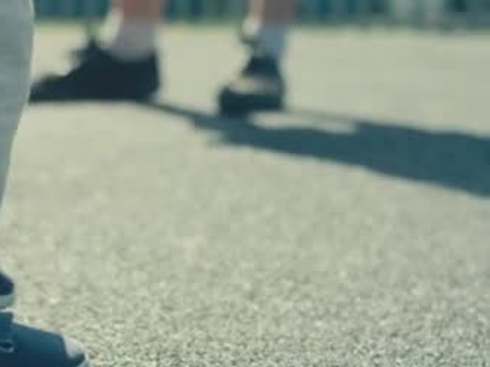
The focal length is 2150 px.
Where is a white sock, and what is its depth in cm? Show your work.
Location: (129, 39)
Endpoints: (104, 31), (155, 46)
Size in the image = sqrt((155 - 104)^2 + (46 - 31)^2) = 53 px
Real size: about 8.3 cm
Distance = focal length * real size / size in the image = 2150 * 8.3 / 53 = 336.7 cm
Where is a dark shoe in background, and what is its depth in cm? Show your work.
Location: (101, 78)
Endpoints: (33, 86), (158, 72)
Size in the image = sqrt((158 - 33)^2 + (86 - 72)^2) = 126 px
Real size: about 19.5 cm
Distance = focal length * real size / size in the image = 2150 * 19.5 / 126 = 332.7 cm
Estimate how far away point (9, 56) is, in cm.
142.7
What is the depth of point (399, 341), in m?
1.65
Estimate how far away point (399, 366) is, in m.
1.57
